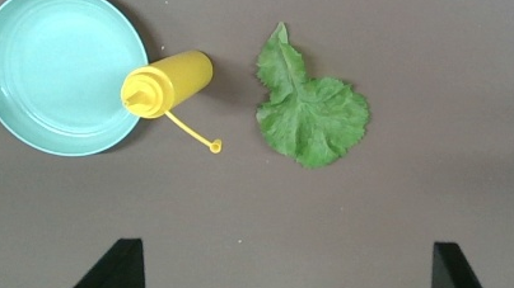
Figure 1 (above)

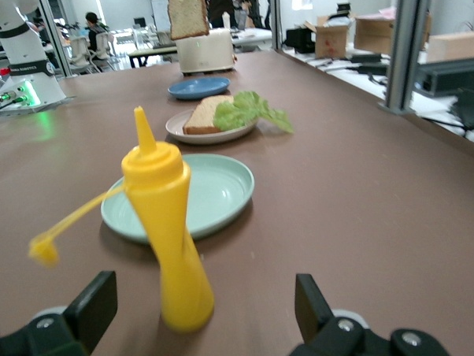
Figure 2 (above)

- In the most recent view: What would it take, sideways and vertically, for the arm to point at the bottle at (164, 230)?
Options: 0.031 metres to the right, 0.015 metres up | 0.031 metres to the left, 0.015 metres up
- 0.031 metres to the left, 0.015 metres up
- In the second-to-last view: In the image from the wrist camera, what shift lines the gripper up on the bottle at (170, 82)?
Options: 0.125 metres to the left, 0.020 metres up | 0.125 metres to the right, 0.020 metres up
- 0.125 metres to the left, 0.020 metres up
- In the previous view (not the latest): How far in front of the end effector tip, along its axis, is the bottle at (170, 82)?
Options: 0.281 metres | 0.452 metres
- 0.281 metres
